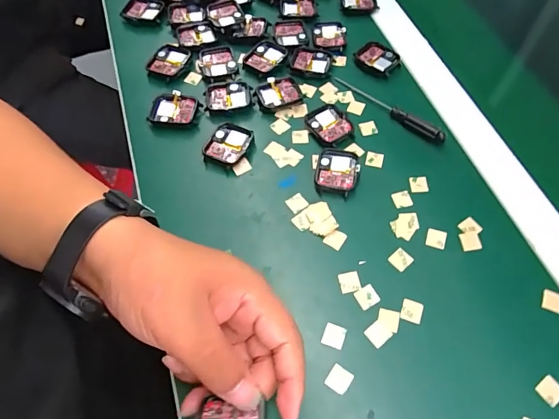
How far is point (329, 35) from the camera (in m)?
0.442
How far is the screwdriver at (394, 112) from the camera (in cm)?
39.3
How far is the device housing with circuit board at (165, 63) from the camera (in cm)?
42.2
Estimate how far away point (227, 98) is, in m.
0.392
